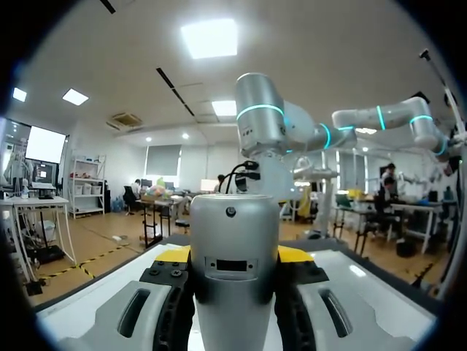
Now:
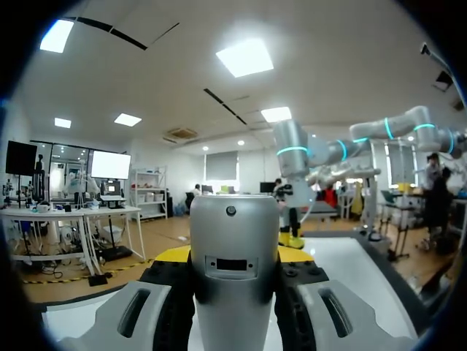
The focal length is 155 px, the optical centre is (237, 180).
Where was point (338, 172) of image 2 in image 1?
[296, 170]
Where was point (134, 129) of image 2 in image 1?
[80, 109]
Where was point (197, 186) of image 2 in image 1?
[137, 180]
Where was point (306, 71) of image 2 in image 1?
[271, 64]
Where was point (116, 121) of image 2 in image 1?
[64, 97]
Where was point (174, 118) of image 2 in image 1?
[121, 101]
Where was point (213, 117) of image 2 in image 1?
[160, 103]
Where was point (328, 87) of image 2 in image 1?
[291, 85]
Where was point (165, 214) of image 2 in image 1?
[102, 209]
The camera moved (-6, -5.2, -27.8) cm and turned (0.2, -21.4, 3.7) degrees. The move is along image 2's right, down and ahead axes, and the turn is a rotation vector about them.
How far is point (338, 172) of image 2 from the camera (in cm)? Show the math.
Same point in image 1: (296, 170)
Lens distortion: too large to triangulate
Depth ≈ 135.9 cm
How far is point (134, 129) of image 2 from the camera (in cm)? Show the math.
Same point in image 1: (80, 109)
Lens distortion: too large to triangulate
Depth ≈ 343.7 cm
